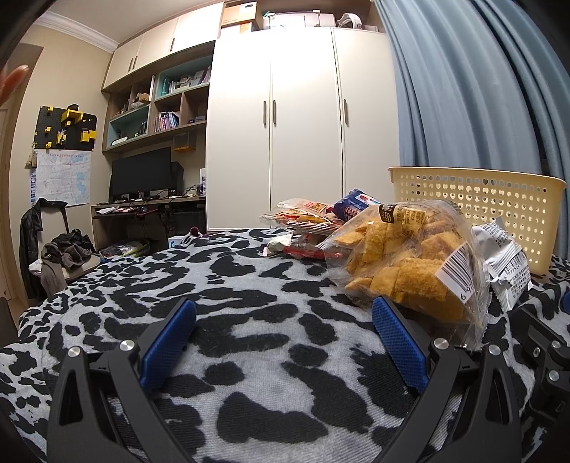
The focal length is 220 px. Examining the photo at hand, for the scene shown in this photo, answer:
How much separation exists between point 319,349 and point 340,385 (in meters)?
0.026

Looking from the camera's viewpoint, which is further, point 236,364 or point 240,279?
point 240,279

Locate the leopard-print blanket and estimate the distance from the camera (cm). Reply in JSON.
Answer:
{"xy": [249, 285], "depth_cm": 17.1}

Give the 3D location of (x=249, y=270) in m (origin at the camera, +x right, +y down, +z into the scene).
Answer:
(-0.033, 0.033, 0.202)

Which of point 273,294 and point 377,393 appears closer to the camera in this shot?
point 377,393

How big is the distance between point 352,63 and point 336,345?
1618 mm

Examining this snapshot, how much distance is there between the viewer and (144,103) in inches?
58.01

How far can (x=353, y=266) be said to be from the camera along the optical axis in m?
0.134

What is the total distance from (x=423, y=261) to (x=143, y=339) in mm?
132

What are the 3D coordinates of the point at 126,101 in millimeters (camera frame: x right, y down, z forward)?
(-1740, -1471, 1597)

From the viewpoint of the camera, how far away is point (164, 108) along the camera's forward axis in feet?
5.231

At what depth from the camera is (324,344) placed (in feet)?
0.328

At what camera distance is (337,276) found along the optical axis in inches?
5.63

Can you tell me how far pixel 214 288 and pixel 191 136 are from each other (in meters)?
1.923

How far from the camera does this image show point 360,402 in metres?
0.061

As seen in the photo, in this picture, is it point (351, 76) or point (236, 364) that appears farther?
point (351, 76)

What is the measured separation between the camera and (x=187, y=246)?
0.922ft

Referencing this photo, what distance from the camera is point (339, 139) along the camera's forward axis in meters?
1.224
